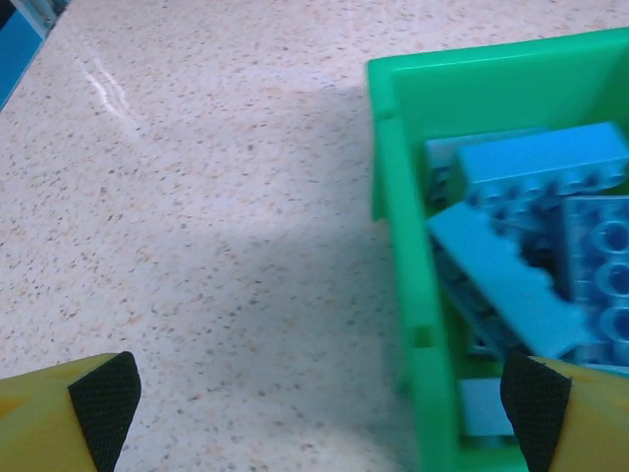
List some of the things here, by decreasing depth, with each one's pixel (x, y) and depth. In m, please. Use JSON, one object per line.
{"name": "blue toy brick", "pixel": [440, 153], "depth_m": 0.193}
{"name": "green plastic bin", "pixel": [570, 81], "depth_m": 0.169}
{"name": "blue toy brick", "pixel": [540, 169], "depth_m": 0.147}
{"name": "blue toy brick", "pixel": [595, 252], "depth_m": 0.142}
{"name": "blue toy brick", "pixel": [483, 272], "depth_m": 0.137}
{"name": "blue toy brick", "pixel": [483, 410], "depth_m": 0.137}

